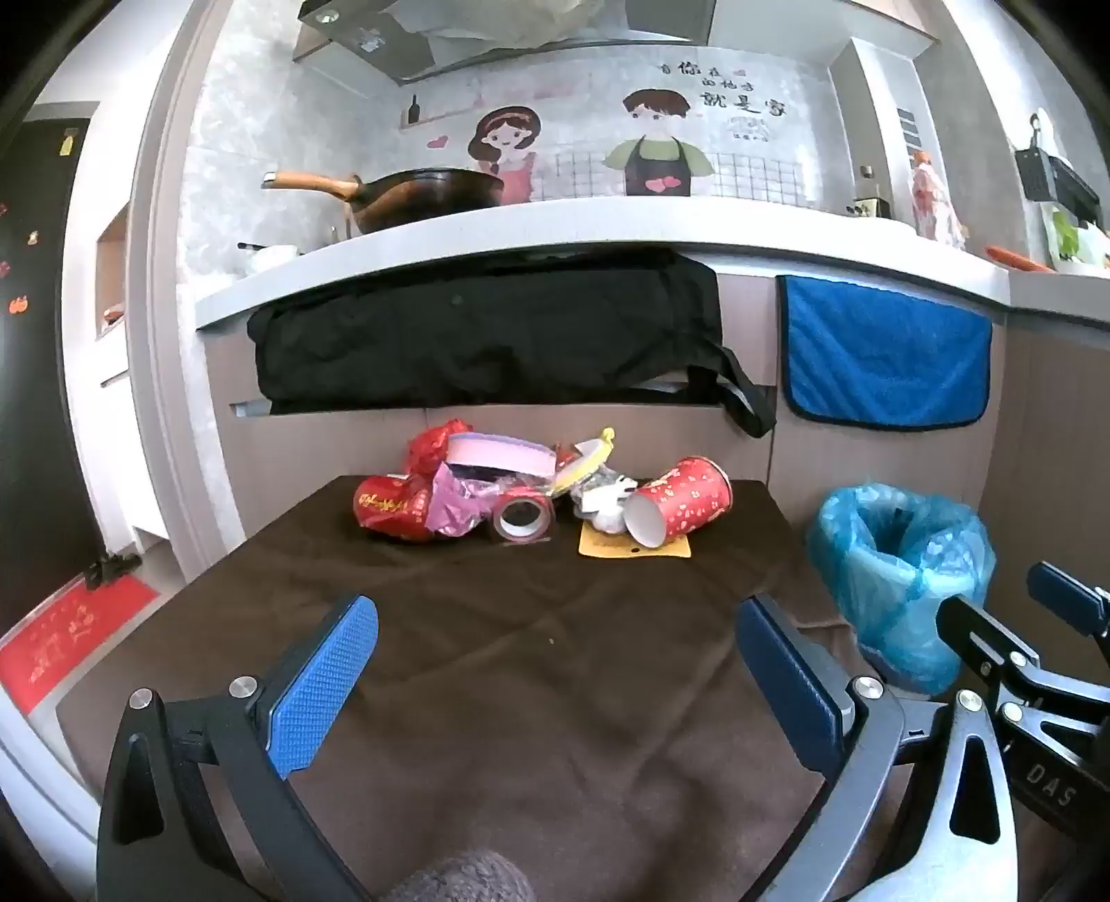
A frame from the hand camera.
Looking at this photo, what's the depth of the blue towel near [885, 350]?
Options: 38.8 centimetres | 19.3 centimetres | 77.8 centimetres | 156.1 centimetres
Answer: 38.8 centimetres
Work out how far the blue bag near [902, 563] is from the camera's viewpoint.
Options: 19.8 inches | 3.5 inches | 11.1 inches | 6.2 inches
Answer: 11.1 inches
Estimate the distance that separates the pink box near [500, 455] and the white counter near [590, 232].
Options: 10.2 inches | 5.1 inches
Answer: 10.2 inches
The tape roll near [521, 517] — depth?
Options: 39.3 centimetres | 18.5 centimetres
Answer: 39.3 centimetres
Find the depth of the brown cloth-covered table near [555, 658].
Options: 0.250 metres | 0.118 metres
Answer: 0.250 metres
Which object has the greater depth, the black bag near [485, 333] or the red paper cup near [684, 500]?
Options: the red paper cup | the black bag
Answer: the black bag
